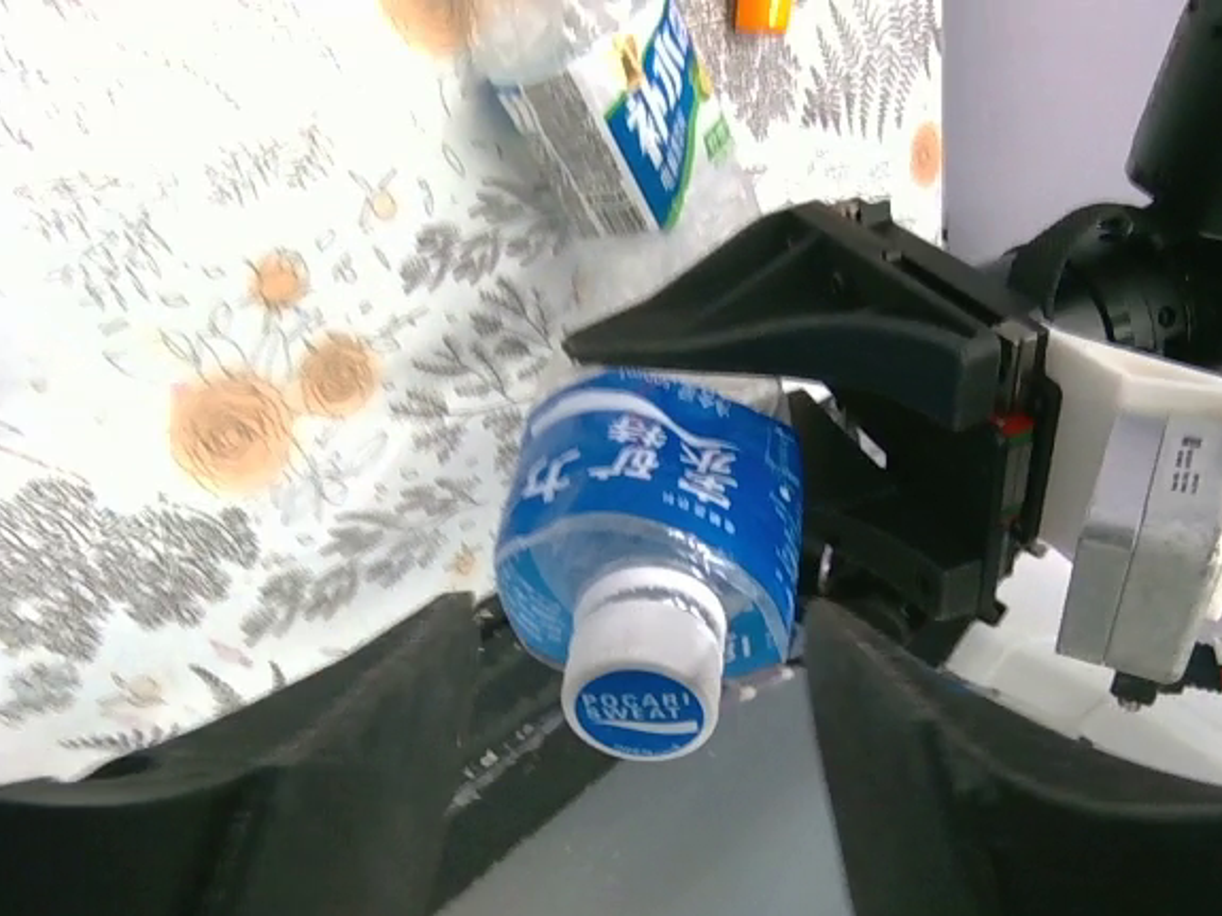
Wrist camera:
Q: Shooting from very close at one fixed distance, which of the labelled bottle at column 647, row 557 or the white cap at column 647, row 647 would need more photos stitched together to cover all of it?
A: The labelled bottle.
Q: If you wanted to hide one of these under the other, which would go underneath, the white cap at column 647, row 647 or the labelled bottle at column 647, row 557?
A: The white cap.
